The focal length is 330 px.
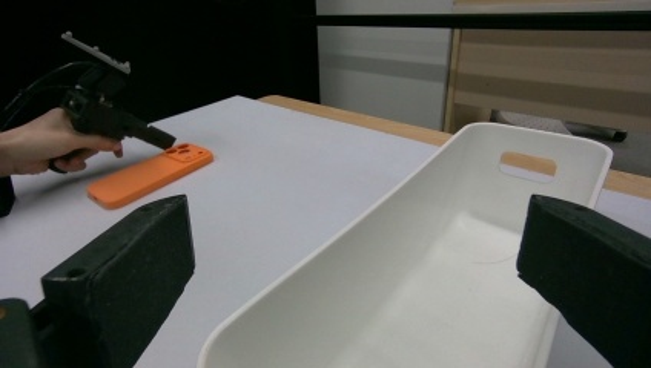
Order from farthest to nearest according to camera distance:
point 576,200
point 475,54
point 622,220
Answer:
point 475,54 > point 622,220 > point 576,200

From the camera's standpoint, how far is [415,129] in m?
0.57

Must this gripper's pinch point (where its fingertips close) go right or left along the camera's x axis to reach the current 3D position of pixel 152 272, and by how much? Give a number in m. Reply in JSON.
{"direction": "left", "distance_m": 0.046}

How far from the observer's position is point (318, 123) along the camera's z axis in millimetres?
576

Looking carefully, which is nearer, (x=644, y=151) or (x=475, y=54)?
(x=475, y=54)

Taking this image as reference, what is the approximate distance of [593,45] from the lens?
3.610ft

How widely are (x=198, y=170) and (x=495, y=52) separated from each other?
1299 millimetres

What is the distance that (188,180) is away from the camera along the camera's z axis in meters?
0.43

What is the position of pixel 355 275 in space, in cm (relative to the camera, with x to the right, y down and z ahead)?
(1.8, 5.4, 19.5)

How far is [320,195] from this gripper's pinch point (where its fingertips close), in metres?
0.27

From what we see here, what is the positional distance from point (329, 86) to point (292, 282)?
184.8 centimetres

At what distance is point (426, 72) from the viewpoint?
1.51m

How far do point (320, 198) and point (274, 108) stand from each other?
1.153ft

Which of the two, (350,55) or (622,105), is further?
(350,55)

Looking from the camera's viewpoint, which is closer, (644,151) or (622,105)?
(622,105)

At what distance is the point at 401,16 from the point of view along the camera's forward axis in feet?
3.88

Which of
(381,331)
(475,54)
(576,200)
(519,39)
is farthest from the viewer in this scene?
(475,54)

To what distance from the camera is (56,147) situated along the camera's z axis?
0.40 meters

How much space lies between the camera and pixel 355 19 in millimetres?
1303

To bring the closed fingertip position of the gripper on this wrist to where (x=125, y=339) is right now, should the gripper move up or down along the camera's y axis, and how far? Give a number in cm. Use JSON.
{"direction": "down", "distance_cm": 2.3}

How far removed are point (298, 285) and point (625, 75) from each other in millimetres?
1407

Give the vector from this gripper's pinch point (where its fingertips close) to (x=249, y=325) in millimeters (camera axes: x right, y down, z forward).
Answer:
(-40, 52, 25)

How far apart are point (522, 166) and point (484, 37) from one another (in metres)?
1.09

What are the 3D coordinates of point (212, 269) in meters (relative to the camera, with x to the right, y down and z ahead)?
(-0.098, 0.075, 0.290)

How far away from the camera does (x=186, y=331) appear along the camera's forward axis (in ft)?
0.78

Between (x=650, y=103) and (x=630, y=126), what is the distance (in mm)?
84

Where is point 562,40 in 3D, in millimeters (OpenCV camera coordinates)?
(826, -498, 1150)
